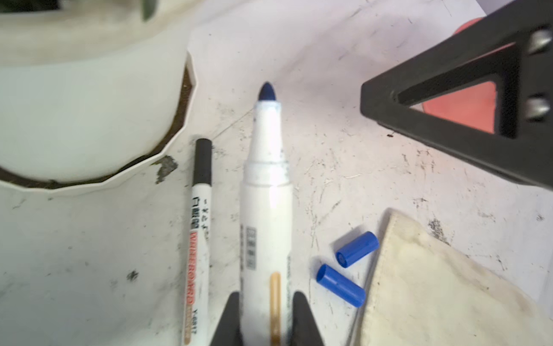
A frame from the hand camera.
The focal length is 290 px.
**Question:** What's the depth to pixel column 223, row 98?
A. 68.2 centimeters
B. 15.2 centimeters
C. 25.1 centimeters
D. 41.3 centimeters
**Answer:** C.

**Question:** Say the depth of the blue-tipped white marker pen at column 266, row 214.
A. 3.5 centimeters
B. 6.8 centimeters
C. 13.3 centimeters
**Answer:** B.

**Question:** How far off is the glove at column 444, row 315 from pixel column 223, row 98?
A. 73.4 centimeters
B. 14.1 centimeters
C. 24.5 centimeters
D. 42.4 centimeters
**Answer:** C.

**Question:** Compute the depth of the black cap at column 203, row 163 in camera coordinates.
A. 13.7 centimeters
B. 32.5 centimeters
C. 21.1 centimeters
**Answer:** C.

**Question:** Depth estimate for the glove at column 444, row 315, please.
A. 17.0 centimeters
B. 33.9 centimeters
C. 12.1 centimeters
D. 24.0 centimeters
**Answer:** D.

**Question:** What's the extra depth of pixel column 427, row 177 beyond pixel column 530, row 48?
A. 9.1 centimeters
B. 20.0 centimeters
C. 4.2 centimeters
**Answer:** B.

**Question:** Need depth of pixel column 89, row 326 from the camera.
A. 16.6 centimeters
B. 9.3 centimeters
**Answer:** A.

